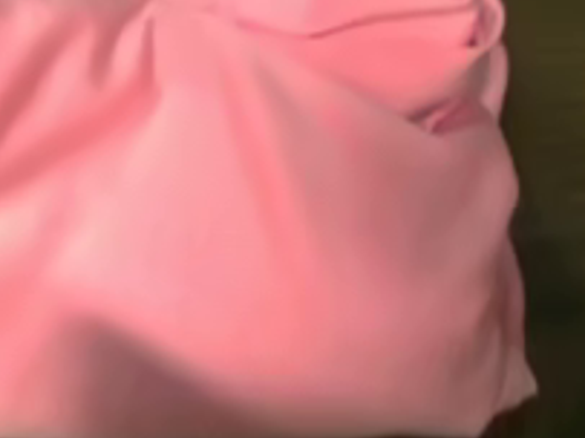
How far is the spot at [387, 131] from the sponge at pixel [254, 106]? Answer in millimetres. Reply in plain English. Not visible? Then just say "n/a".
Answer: n/a
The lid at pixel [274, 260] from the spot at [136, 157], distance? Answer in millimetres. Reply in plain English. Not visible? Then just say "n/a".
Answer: n/a
At what distance from the camera does the folded pink garment at pixel [128, 203] appear? Answer in millimetres. Reply in plain English. Not visible? Then just say "n/a".
Answer: 139 mm, roughly.
I'd like the distance from the camera to the spot at [373, 174]. Answer in millimetres. Reply in plain English.
Answer: 146 mm, roughly.
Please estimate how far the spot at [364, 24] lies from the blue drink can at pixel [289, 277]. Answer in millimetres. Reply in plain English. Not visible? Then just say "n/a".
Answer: n/a
Less than 300 mm from the camera: is that where the spot at [217, 53] is?
Answer: Yes
